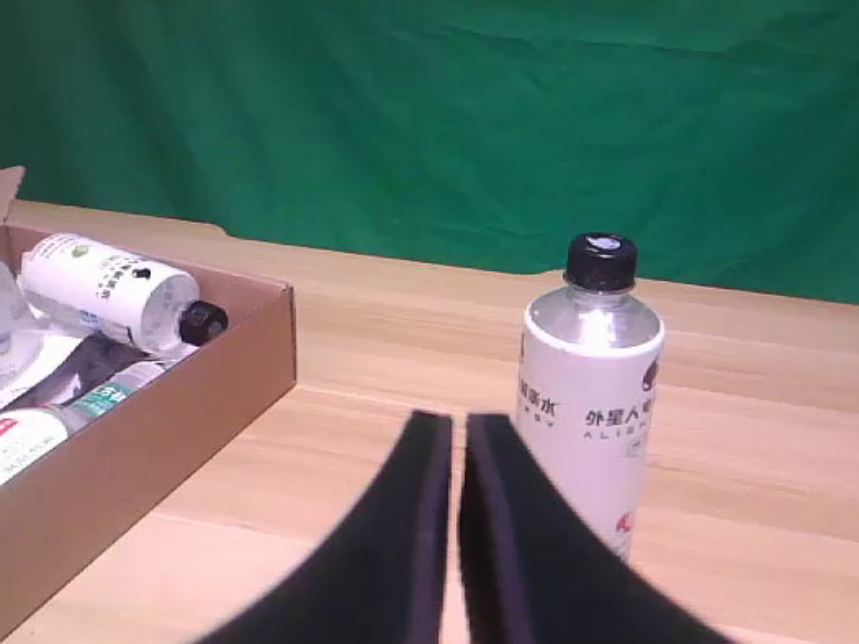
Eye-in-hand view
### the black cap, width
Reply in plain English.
The black cap is approximately 3 cm in width.

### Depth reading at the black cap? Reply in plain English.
The black cap lies at roughly 35 cm from the camera.

